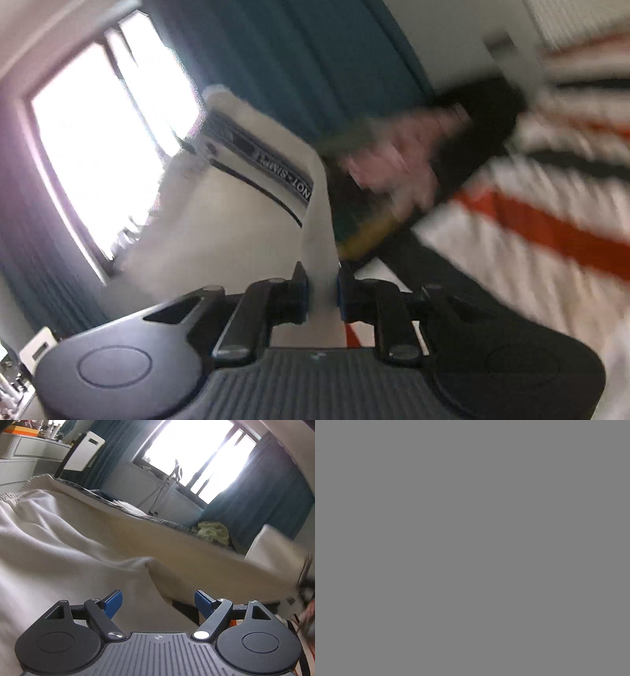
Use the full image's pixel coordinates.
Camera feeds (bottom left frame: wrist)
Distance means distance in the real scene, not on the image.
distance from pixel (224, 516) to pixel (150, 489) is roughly 3.1 ft
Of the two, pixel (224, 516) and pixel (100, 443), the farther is pixel (224, 516).
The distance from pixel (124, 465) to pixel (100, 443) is 2.0 ft.
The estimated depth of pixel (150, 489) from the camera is 5.3 ft.
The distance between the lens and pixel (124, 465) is 5.0 ft.
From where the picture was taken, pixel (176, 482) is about 4.9 ft away.
